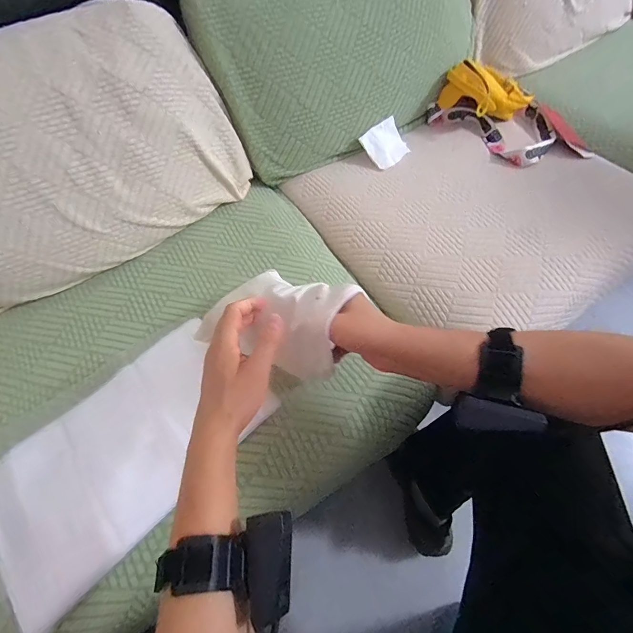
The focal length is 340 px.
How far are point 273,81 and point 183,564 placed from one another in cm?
71.3

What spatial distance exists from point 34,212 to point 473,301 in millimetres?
681

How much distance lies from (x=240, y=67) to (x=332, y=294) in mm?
498

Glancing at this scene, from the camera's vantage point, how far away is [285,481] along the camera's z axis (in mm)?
439

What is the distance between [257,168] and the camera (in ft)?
2.312

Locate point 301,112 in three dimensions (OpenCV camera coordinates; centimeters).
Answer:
(-2.9, -38.8, 65.3)

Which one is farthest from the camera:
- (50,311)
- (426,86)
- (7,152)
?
(426,86)

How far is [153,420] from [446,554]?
0.656m

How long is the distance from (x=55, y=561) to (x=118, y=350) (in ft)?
0.887

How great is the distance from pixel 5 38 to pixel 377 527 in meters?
1.094

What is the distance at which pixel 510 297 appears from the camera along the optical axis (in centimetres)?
54.0

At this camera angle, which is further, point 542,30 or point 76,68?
point 542,30

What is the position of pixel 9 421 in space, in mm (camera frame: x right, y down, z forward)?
(-443, 151, 498)

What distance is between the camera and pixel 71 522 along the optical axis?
40.2cm

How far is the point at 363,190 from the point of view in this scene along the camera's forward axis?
69.1 centimetres

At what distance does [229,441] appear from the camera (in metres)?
0.305

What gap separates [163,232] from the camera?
0.629 meters

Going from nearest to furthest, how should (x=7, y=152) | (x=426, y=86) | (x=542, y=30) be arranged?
(x=7, y=152), (x=426, y=86), (x=542, y=30)

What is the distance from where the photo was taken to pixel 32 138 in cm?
49.9

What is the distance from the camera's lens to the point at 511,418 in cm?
30.2

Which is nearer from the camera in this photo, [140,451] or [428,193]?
[140,451]

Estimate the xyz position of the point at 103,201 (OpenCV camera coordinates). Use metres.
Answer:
(-0.342, -0.184, 0.552)

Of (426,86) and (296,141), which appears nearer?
(296,141)
